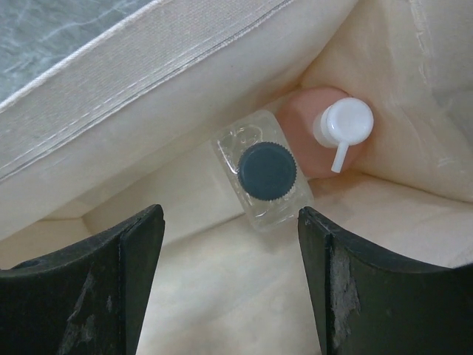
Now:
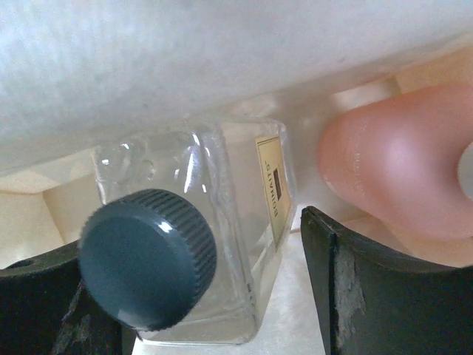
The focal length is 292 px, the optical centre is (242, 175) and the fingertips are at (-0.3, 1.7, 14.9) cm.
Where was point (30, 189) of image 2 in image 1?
[74, 215]
